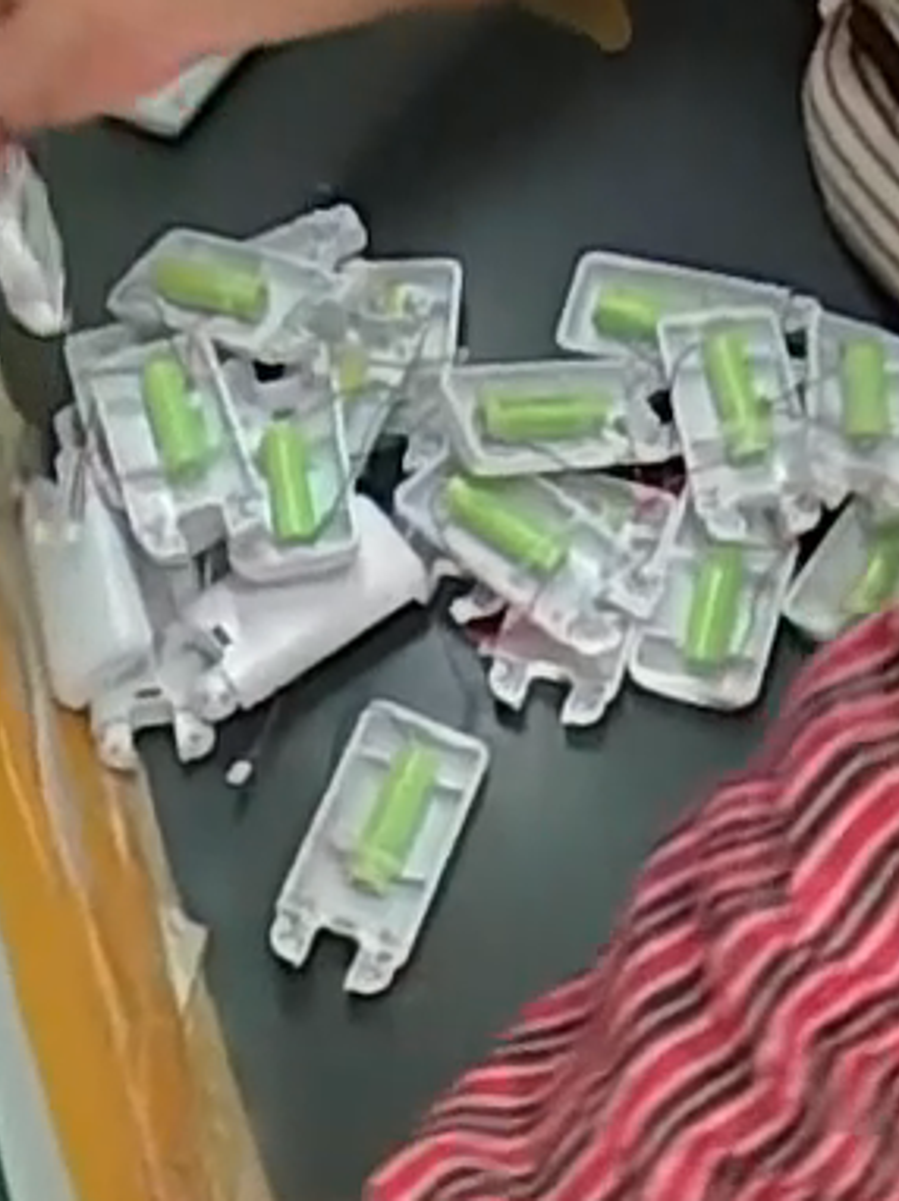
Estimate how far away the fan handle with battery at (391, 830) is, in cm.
62.1
